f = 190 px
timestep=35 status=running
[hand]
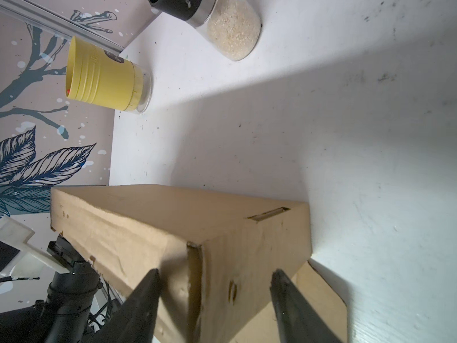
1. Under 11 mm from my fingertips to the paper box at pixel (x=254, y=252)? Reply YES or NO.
NO.
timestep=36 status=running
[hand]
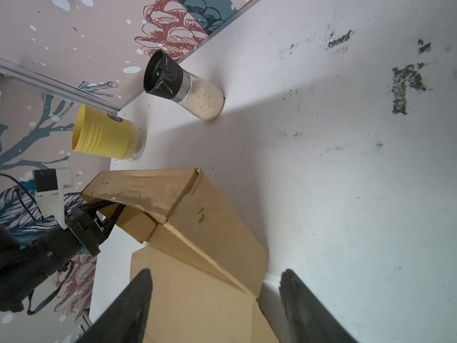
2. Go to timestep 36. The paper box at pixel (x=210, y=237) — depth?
172 mm.
